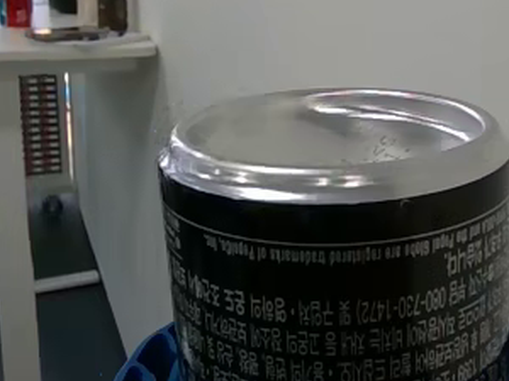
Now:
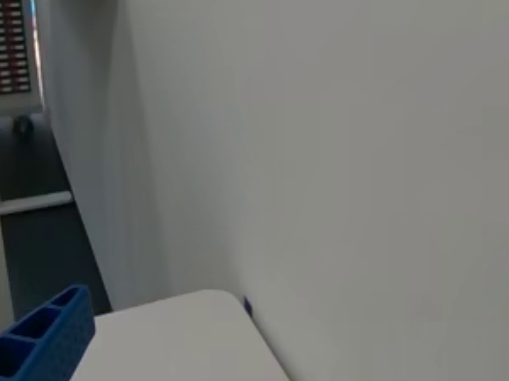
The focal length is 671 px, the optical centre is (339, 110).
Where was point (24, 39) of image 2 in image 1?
[58, 121]
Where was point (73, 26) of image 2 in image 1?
[109, 107]
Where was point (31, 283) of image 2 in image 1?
[56, 363]
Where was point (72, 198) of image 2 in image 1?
[99, 278]
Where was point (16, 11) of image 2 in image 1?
[51, 93]
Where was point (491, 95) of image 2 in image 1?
out of view
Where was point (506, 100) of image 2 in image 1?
out of view
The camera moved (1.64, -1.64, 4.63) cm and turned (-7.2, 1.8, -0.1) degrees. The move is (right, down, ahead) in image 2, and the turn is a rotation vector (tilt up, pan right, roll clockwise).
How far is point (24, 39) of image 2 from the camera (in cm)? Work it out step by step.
In image 1: (58, 121)
Lens distortion: small
With the camera's turn undone = (58, 121) rotated by (7.2, -1.8, 0.1) degrees = (31, 35)
Disparity in x = 31 - 24 = 7 px, too small to triangulate
Estimated depth ~ 319.2 cm
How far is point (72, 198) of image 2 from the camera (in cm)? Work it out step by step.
In image 1: (99, 278)
Lens distortion: small
With the camera's turn undone = (99, 278) rotated by (7.2, -1.8, 0.1) degrees = (81, 192)
Disparity in x = 81 - 72 = 9 px, too small to triangulate
Estimated depth ~ 264.3 cm
